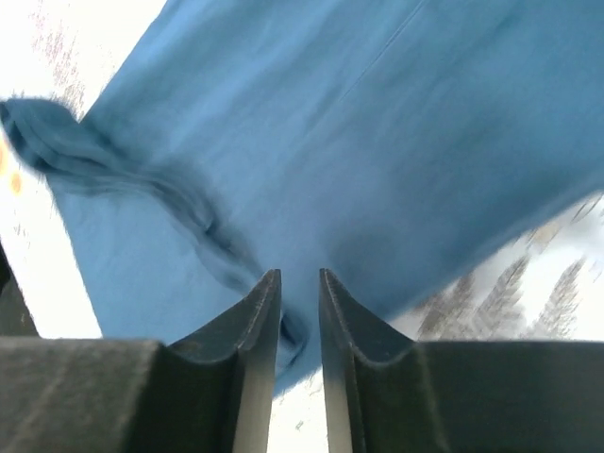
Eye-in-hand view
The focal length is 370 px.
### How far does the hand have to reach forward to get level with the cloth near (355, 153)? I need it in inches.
It's 2.3 in.

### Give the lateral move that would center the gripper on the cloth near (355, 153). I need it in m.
I'd say 0.026 m right.

